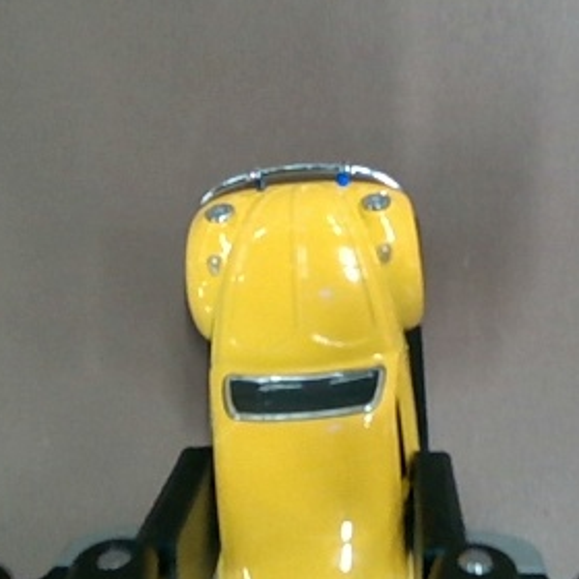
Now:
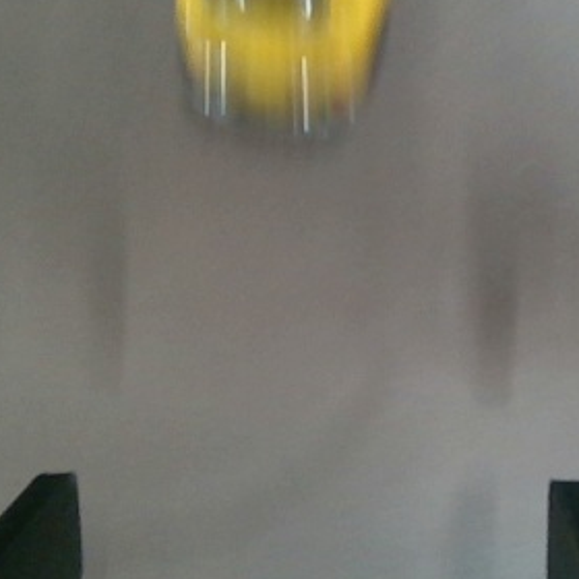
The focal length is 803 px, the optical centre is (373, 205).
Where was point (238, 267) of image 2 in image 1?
out of view
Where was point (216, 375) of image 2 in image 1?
out of view
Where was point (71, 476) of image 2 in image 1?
on the gripper
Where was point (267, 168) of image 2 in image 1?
out of view
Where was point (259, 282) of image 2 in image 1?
out of view
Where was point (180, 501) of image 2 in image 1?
out of view
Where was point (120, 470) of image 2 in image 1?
out of view
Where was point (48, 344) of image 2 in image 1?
out of view
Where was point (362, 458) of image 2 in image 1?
out of view
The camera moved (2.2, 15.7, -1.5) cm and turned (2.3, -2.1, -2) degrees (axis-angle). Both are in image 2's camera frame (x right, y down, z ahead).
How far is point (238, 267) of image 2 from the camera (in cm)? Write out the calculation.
In image 1: out of view, so can't triangulate
Depth by eye ≈ 19.7 cm
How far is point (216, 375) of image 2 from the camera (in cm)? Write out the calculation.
In image 1: out of view, so can't triangulate
Depth by eye ≈ 19.8 cm
